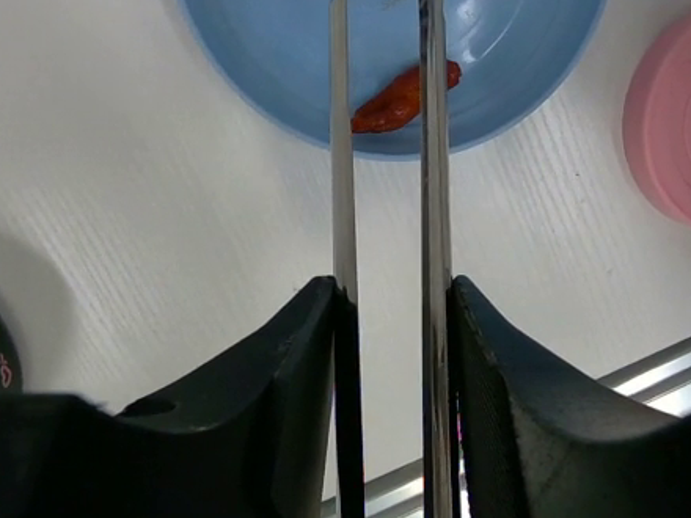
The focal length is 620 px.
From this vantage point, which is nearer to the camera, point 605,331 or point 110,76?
point 110,76

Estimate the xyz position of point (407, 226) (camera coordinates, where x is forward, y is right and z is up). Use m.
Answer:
(0.316, 0.032, 0.017)

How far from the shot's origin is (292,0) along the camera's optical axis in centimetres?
27.7

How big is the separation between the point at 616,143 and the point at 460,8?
10.9cm

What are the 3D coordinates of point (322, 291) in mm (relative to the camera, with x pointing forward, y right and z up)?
(136, -5, -7)

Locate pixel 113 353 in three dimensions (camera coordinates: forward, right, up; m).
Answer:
(0.326, -0.118, -0.048)

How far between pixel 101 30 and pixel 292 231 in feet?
0.424

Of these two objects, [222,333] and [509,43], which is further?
[222,333]

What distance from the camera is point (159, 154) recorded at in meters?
0.299

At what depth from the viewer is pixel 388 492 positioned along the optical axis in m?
0.359

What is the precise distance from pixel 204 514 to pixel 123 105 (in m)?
0.268

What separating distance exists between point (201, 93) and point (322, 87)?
5.8cm

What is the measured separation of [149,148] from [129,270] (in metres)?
0.063

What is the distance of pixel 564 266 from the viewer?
32.7 centimetres

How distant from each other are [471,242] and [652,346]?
0.417 ft

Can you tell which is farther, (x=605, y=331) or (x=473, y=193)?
(x=605, y=331)

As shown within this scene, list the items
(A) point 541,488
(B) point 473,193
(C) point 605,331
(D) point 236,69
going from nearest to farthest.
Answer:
1. (A) point 541,488
2. (D) point 236,69
3. (B) point 473,193
4. (C) point 605,331

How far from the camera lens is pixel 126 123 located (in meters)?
0.294

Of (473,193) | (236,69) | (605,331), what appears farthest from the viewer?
(605,331)

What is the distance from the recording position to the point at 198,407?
7.7 centimetres

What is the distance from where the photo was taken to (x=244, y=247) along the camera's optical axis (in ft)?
1.031

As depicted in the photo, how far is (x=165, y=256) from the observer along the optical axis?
313mm

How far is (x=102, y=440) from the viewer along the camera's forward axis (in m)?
0.043
